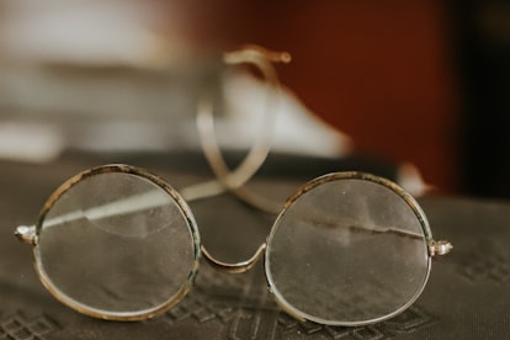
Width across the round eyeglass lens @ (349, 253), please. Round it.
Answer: 4 centimeters
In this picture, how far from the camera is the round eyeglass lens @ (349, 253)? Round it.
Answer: 45 centimeters
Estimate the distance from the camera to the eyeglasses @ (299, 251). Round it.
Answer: 44 centimeters
